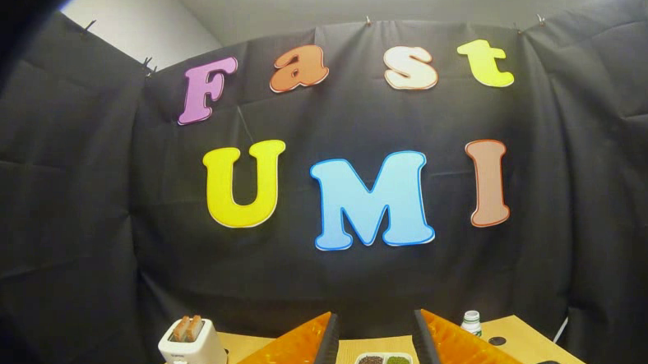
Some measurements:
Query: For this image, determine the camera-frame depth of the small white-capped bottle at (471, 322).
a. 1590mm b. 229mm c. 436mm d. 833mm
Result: c
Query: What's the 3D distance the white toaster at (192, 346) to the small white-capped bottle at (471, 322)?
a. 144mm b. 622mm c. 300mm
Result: b
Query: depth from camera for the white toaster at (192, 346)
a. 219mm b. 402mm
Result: b
